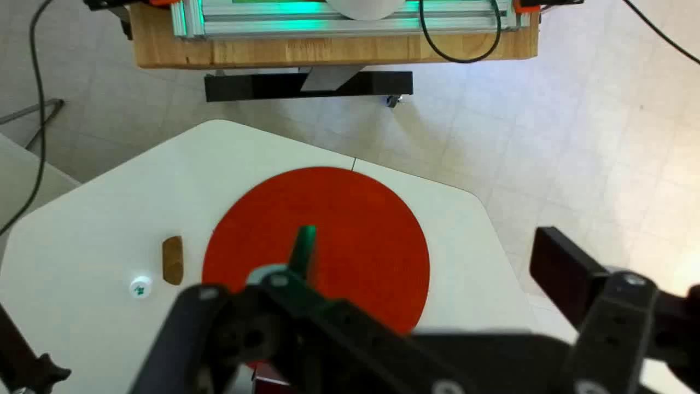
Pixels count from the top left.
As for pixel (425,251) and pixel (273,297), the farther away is pixel (425,251).
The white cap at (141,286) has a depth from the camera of 0.608 m.
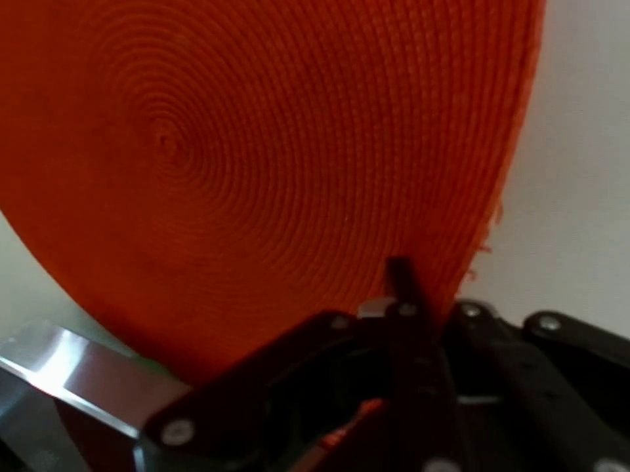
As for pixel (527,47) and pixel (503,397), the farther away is pixel (527,47).
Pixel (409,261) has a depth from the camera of 0.161 m.
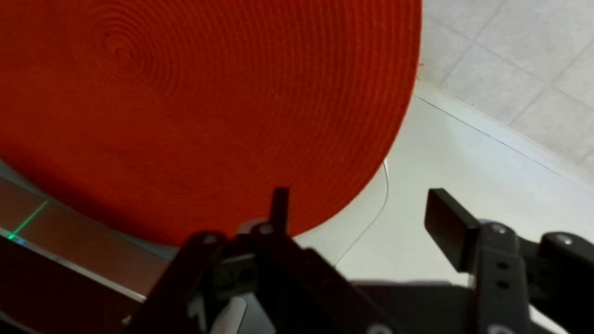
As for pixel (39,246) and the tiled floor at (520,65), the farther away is the tiled floor at (520,65).
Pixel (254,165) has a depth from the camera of 0.262 m.
